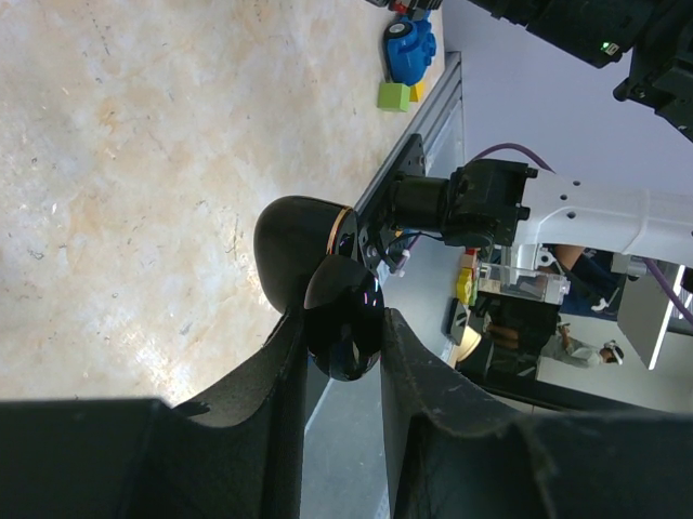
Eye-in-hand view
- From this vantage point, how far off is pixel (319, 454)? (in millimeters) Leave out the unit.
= 491
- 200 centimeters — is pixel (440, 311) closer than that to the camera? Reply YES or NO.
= YES
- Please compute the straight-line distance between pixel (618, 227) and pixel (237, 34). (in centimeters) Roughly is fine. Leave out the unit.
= 36
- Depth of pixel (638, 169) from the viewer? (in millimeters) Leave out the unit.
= 725
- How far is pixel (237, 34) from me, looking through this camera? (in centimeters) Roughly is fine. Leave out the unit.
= 29
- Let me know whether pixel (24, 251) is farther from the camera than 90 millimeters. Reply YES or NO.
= YES
